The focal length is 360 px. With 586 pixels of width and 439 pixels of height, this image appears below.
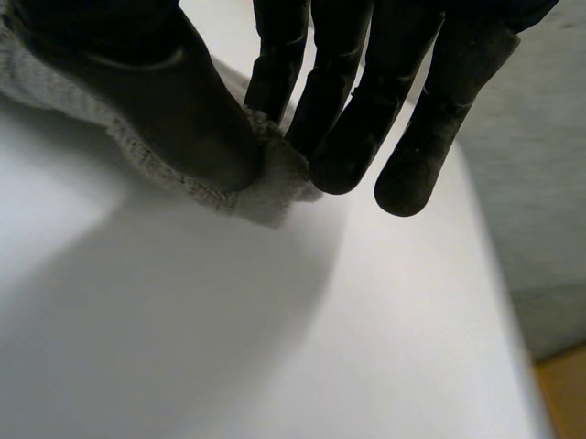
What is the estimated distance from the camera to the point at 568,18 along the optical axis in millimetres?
597

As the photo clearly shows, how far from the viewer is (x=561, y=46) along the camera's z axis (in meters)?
0.603

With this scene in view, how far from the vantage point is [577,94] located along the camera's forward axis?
1.920ft

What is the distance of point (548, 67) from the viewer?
618 millimetres

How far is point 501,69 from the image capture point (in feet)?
2.229

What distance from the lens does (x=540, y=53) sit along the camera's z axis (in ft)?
2.059
